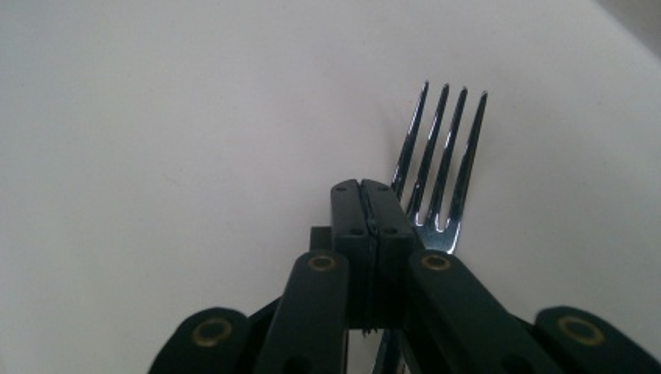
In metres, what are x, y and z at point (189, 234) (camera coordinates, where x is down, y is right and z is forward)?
(0.017, -0.051, 0.122)

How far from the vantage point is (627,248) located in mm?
102

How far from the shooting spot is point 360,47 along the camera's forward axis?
13.0cm

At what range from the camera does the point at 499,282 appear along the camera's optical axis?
10.5 centimetres

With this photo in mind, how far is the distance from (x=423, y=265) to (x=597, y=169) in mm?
82

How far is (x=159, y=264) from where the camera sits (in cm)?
12.1

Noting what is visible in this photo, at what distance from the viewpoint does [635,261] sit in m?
0.101

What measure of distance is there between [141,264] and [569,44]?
17.2cm

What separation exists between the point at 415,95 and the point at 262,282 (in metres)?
0.085

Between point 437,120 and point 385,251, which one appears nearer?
point 385,251

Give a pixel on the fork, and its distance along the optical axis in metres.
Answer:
[441, 165], 0.116 metres

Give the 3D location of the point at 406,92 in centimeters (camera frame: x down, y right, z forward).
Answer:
(-3.4, 2.8, 12.3)

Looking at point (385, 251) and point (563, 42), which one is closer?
point (385, 251)

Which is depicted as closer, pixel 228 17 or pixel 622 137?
pixel 622 137

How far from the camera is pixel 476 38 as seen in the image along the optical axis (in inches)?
4.90

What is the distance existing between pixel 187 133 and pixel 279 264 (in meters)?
0.063

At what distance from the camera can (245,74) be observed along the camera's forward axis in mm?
134

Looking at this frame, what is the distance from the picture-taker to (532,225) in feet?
0.353
